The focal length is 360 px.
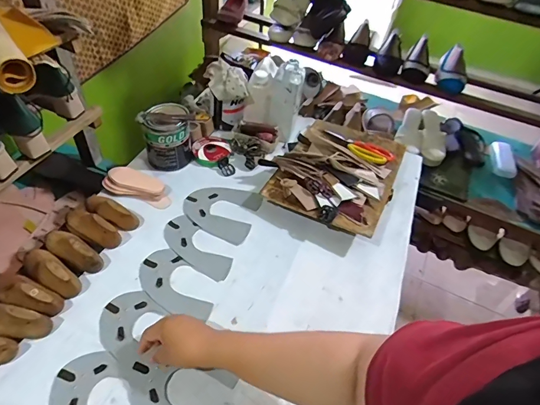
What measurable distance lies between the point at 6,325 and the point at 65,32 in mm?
544

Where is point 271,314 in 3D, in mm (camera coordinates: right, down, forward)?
(2, 212, 688)

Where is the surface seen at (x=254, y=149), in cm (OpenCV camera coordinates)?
(-4.0, -13.7, 92.2)

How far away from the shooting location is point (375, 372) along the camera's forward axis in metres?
0.392

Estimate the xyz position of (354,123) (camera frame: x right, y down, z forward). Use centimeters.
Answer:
(30.3, -28.5, 131.2)

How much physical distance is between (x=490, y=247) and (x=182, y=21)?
1595mm

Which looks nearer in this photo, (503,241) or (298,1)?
(298,1)

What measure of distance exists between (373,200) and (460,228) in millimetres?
696

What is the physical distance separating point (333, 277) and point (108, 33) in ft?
3.812

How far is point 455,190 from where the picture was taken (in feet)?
3.891

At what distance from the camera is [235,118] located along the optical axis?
99.3 centimetres

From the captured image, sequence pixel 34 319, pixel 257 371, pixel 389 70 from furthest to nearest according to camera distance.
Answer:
pixel 389 70 > pixel 34 319 > pixel 257 371

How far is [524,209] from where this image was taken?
3.815 ft

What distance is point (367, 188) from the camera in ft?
2.698

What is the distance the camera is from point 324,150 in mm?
929

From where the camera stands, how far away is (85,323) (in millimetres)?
621

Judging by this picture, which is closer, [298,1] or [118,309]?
[118,309]

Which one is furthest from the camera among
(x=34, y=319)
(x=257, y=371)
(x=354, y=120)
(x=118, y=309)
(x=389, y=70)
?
(x=354, y=120)

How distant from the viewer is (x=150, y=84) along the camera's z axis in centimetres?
169.1

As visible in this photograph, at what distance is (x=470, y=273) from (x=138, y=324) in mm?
1507

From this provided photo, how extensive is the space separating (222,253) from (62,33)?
537mm

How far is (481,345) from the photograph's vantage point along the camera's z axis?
1.029 feet

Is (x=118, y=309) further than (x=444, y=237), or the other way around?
(x=444, y=237)
